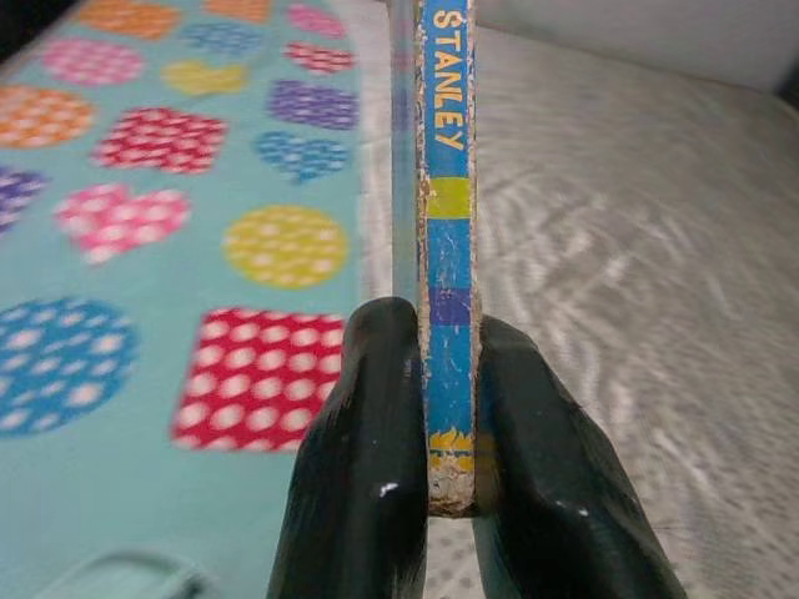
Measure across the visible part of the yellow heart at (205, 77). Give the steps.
Real span ≈ 11.9 cm
Edge pixels: (162, 77), (245, 77)
Apparent span = 245 − 162 = 83 px
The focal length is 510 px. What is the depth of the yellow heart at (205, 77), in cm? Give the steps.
Depth = focal length × real span / apparent span = 510 × 11.9 / 83 = 73.1 cm
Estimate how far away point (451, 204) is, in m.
0.08
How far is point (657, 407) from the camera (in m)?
0.52
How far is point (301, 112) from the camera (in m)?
0.76
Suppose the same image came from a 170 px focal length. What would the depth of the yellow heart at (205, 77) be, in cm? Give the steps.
Depth = focal length × real span / apparent span = 170 × 11.9 / 83 = 24.4 cm
